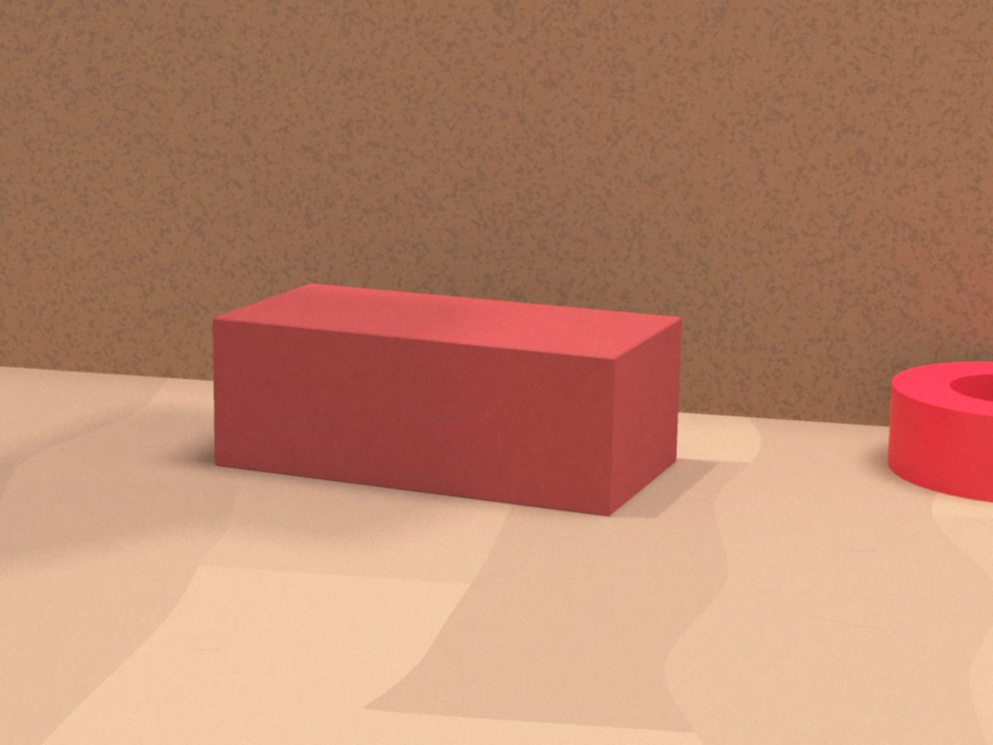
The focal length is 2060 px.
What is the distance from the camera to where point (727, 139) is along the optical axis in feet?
1.64

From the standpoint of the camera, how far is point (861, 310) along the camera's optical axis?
19.74 inches

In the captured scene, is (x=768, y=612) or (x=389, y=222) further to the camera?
(x=389, y=222)

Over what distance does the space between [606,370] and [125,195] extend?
172mm

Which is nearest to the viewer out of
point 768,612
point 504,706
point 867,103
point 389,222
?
point 504,706

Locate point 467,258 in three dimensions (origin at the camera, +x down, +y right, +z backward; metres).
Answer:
(-0.029, -0.007, -0.520)

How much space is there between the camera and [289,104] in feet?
1.71

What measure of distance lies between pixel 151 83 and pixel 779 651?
0.836ft

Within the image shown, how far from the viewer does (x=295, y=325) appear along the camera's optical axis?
445 mm

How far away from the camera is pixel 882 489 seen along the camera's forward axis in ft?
1.48

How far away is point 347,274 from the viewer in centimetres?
52.8

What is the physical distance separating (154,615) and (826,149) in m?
0.21

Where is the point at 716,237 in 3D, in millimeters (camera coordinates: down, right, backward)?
(-33, 54, -505)

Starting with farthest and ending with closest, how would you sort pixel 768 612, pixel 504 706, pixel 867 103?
1. pixel 867 103
2. pixel 768 612
3. pixel 504 706

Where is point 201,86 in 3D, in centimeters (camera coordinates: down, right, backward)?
(-7.3, -7.5, -52.5)

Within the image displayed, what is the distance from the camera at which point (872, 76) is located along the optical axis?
1.604 feet

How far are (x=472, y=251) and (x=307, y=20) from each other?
71 millimetres

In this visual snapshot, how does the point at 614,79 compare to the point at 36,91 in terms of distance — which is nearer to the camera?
the point at 614,79

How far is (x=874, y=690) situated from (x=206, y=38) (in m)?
0.27

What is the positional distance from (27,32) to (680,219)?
176mm

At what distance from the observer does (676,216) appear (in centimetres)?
50.6

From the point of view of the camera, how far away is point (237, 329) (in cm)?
45.1

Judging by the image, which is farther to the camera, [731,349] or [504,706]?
[731,349]
